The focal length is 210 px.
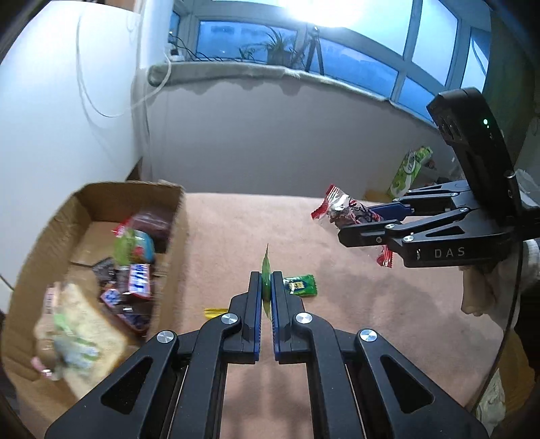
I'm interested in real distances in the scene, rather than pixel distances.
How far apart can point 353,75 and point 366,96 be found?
89.0cm

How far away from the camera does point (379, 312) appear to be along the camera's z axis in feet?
0.682

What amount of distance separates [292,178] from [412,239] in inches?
28.66

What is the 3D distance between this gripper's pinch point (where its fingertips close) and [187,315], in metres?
0.103

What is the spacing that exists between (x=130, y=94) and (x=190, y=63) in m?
0.202

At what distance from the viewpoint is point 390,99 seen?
4.180 ft

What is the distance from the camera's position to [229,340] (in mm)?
69

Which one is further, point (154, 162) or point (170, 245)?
point (154, 162)

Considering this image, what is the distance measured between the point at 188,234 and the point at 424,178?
1.009m

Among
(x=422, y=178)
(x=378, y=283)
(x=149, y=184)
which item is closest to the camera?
(x=149, y=184)

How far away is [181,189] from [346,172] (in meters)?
0.765

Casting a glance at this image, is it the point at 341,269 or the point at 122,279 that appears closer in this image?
the point at 122,279

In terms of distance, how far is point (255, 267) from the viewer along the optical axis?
0.231 meters

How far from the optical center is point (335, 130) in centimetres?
67.7

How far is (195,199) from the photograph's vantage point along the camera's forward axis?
29.5cm

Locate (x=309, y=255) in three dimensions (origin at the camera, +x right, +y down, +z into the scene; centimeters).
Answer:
(5.5, 3.9, 25.7)

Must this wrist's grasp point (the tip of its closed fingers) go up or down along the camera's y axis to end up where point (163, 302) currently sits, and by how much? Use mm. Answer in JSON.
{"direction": "down", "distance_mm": 23}

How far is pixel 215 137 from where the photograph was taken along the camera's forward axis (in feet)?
2.103

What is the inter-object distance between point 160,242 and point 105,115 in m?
0.414

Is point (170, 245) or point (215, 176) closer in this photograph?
point (170, 245)

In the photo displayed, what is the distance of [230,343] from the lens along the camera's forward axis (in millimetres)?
67

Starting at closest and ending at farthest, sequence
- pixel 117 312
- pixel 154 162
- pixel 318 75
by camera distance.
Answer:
1. pixel 117 312
2. pixel 318 75
3. pixel 154 162

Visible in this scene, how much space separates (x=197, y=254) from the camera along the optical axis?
23.0 cm

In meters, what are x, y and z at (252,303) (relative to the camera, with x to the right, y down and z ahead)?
(-0.006, 0.036, 0.090)

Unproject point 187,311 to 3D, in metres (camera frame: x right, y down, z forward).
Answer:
(-0.076, 0.084, 0.179)

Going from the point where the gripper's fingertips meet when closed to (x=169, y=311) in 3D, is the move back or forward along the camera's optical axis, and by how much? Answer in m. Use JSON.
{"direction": "forward", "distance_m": 0.026}

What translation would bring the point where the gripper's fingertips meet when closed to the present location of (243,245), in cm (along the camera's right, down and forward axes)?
(-2.7, -0.9, 12.1)
